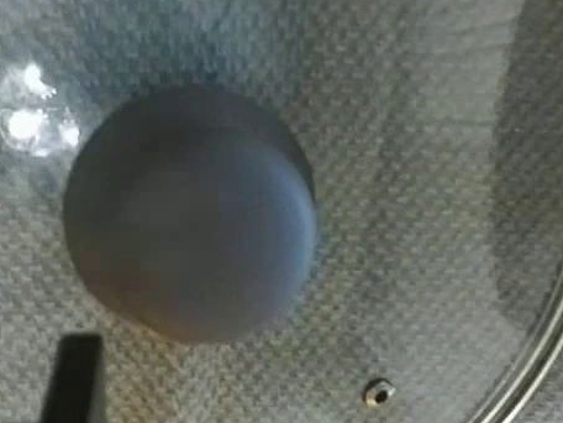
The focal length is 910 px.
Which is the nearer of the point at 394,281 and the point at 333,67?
the point at 333,67

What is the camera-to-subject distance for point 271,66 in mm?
255

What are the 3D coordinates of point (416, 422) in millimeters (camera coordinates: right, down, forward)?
(44, 69, 298)

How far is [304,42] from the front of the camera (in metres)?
0.256

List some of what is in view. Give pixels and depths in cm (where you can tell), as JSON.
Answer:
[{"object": "small vent", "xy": [379, 393], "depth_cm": 29.1}, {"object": "knob", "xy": [193, 218]}]

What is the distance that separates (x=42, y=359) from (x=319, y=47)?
120 millimetres

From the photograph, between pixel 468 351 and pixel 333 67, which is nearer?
pixel 333 67

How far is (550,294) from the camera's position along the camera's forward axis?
298mm

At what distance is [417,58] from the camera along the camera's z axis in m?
0.266

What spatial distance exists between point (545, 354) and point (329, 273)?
0.081 metres

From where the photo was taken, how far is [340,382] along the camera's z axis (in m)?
0.287

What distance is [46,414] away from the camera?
122 mm

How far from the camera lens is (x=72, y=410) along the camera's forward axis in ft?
0.408

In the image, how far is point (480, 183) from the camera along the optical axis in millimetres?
281

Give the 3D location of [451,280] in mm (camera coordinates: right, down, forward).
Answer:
(52, 22, 288)

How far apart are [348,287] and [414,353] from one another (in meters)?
0.033

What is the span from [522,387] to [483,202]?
0.219 ft
